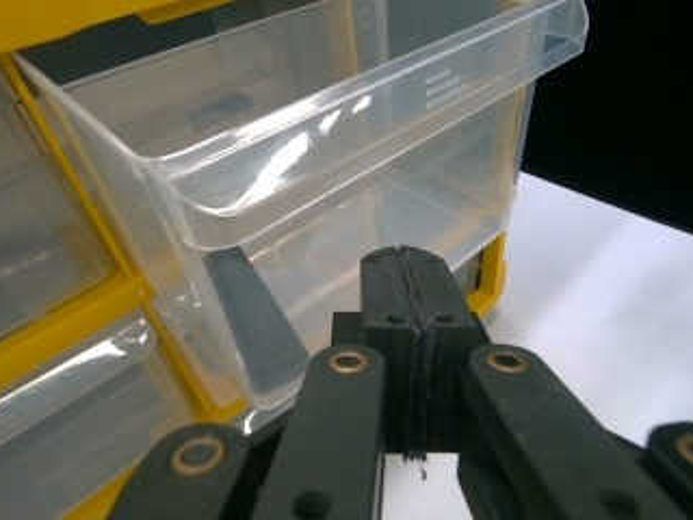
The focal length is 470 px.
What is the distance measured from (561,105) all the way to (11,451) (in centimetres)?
136.7

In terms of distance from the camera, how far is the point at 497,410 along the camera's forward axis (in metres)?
0.06

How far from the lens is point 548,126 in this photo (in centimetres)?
130.5

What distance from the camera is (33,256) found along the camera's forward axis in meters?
0.15

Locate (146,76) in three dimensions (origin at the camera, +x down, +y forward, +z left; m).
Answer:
(-0.058, 0.149, 0.064)

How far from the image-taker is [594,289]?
427 millimetres

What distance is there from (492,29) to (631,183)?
133.6cm

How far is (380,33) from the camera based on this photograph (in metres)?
0.18

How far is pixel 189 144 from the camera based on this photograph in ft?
0.56

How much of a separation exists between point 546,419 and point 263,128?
0.198 feet

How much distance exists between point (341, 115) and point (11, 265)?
12.9 cm

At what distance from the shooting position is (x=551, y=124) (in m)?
1.30

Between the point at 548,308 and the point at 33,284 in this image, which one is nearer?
the point at 33,284

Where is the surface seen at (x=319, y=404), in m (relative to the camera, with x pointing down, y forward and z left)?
(0.020, 0.064, 0.004)

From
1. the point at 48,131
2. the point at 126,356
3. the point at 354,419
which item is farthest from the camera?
the point at 126,356

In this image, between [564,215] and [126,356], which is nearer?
[126,356]

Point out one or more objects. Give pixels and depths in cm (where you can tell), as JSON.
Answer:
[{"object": "clear drawer", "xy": [302, 163]}, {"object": "organizer", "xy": [29, 33], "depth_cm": 11.8}]

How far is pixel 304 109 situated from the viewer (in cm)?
8.1
